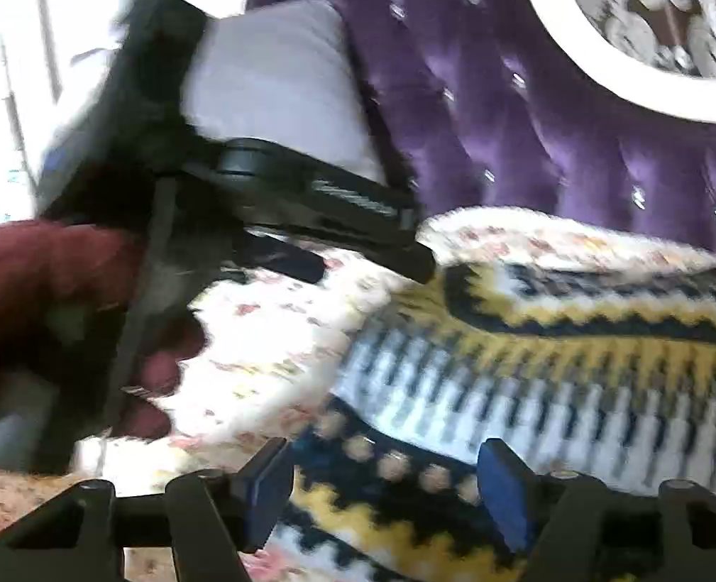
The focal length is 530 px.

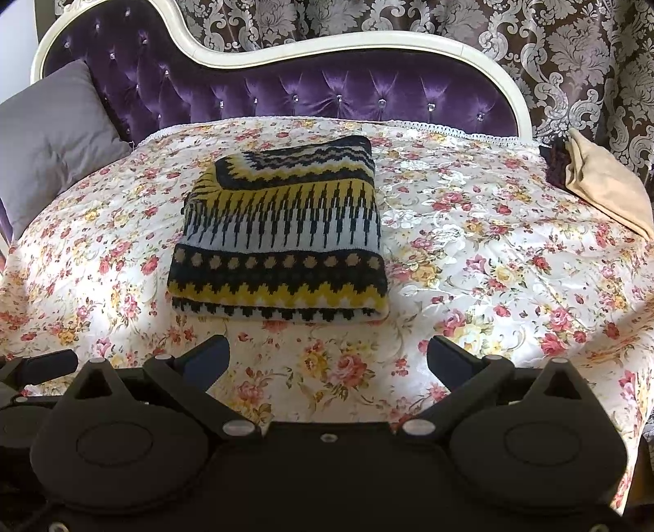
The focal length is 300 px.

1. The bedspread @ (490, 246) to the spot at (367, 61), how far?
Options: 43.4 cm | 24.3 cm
43.4 cm
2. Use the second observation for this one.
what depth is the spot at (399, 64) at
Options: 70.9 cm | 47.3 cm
47.3 cm
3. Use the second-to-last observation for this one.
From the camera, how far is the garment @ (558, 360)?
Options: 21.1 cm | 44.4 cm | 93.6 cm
21.1 cm
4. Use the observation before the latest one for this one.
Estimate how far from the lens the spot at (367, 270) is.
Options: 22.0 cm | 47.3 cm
47.3 cm
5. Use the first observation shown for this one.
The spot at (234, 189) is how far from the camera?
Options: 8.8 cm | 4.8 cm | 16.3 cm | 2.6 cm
16.3 cm
